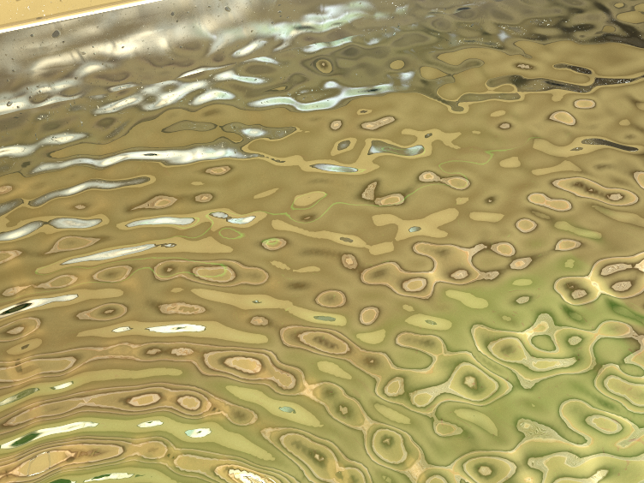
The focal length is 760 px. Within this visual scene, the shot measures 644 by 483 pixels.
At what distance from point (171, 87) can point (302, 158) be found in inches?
8.7

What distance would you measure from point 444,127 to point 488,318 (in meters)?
0.28

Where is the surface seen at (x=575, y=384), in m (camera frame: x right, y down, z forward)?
(0.23, 0.13, 0.68)

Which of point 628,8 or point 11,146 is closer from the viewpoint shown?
point 11,146

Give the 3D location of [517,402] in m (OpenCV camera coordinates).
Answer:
(0.17, 0.14, 0.67)

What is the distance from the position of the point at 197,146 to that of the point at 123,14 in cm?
18

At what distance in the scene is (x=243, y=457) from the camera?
0.64m

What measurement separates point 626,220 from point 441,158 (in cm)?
21

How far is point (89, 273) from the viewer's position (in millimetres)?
781

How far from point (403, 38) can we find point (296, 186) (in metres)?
0.31

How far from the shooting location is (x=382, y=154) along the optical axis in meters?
0.88

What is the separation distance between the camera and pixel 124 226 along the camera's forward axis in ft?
2.71

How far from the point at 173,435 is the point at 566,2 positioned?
0.81 m

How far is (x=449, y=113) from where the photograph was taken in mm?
922

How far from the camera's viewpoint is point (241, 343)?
713 mm

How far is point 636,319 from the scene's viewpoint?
2.35ft

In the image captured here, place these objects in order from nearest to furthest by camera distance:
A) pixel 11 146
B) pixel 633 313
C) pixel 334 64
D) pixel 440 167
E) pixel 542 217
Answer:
pixel 633 313
pixel 542 217
pixel 440 167
pixel 11 146
pixel 334 64

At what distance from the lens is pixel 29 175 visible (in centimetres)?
88

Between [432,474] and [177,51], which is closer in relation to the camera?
[432,474]

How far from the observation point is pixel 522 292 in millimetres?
741

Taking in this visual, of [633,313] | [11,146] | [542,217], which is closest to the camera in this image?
[633,313]

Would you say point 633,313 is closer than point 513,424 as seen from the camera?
No

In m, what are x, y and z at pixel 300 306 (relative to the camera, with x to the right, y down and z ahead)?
(-0.02, 0.06, 0.74)
